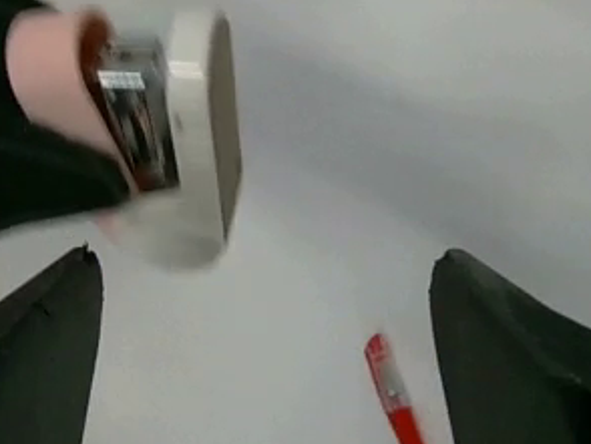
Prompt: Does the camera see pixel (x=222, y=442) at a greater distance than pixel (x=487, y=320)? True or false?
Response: True

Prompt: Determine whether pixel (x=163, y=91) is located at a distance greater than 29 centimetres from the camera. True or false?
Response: False

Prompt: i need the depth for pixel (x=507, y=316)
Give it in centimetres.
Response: 10.8 centimetres

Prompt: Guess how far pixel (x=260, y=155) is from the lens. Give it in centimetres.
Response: 45.2 centimetres

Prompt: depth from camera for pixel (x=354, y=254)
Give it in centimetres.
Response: 41.1 centimetres

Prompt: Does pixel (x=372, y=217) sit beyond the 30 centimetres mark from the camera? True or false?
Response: True

